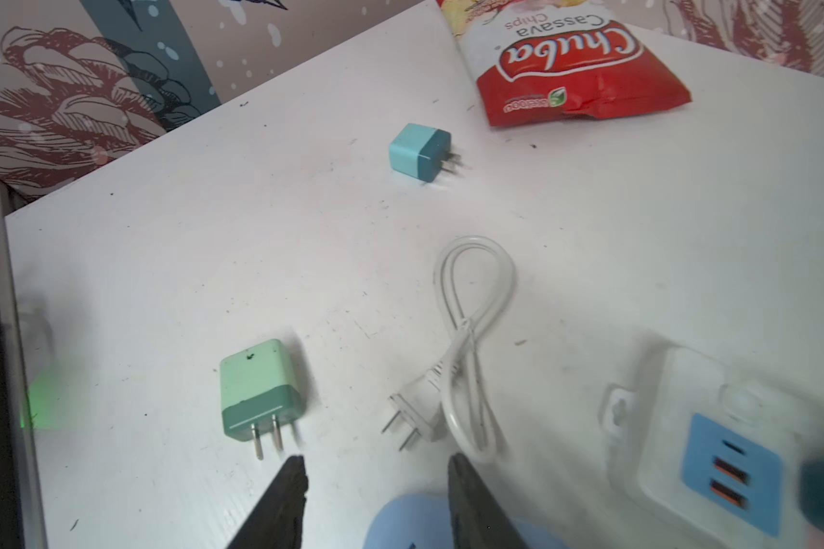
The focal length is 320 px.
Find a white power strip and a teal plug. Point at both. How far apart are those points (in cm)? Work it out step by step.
White power strip: pixel (687, 384), depth ≈ 16.1 cm
Teal plug: pixel (421, 147), depth ≈ 28.3 cm
Gap across the image ≈ 19.6 cm
Depth gap = 28.3 - 16.1 = 12.2 cm
Distance = √(gap across the image² + depth gap²) = √(19.6² + 12.2²) = 23.1 cm
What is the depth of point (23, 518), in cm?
19.1
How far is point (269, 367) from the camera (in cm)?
19.5
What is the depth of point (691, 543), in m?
0.153
